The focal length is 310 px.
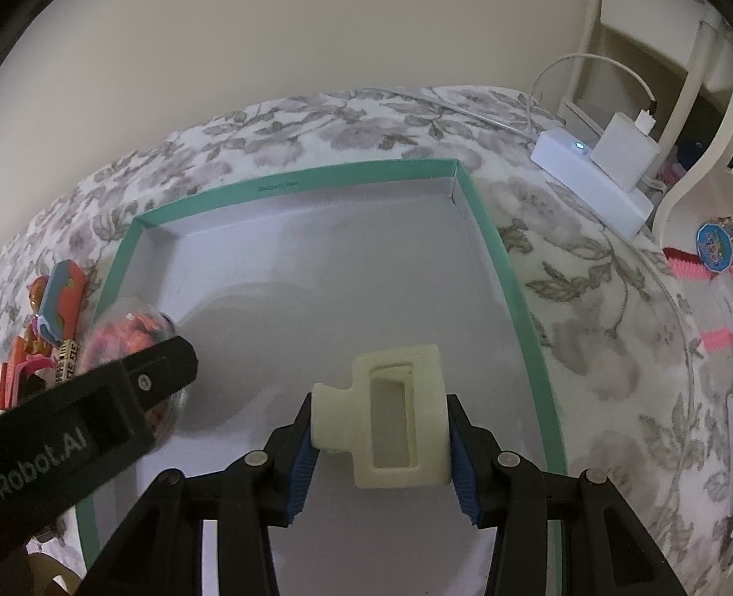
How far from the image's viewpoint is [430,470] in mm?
87

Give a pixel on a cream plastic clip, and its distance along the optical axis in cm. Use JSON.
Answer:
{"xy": [399, 418], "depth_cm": 9.9}

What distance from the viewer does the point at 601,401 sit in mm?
119

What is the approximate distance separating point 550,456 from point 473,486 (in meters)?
0.05

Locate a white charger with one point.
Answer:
(622, 157)

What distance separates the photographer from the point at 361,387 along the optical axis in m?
0.11

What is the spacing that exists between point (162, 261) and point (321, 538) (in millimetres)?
196

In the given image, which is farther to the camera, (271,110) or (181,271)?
(271,110)

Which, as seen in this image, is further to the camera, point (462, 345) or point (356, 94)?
point (356, 94)

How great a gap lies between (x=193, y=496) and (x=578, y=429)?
162mm

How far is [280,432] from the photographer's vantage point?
0.09m

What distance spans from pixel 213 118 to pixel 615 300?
451mm

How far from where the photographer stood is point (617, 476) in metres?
0.10

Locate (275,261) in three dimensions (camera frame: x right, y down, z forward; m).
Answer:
(-0.052, -0.021, 0.170)

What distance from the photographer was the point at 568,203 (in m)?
0.20

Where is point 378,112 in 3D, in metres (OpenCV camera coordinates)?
(0.010, -0.187, 0.267)

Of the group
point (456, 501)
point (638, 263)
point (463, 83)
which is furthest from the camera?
point (463, 83)

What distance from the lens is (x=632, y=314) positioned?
0.468 ft

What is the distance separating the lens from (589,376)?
0.13m
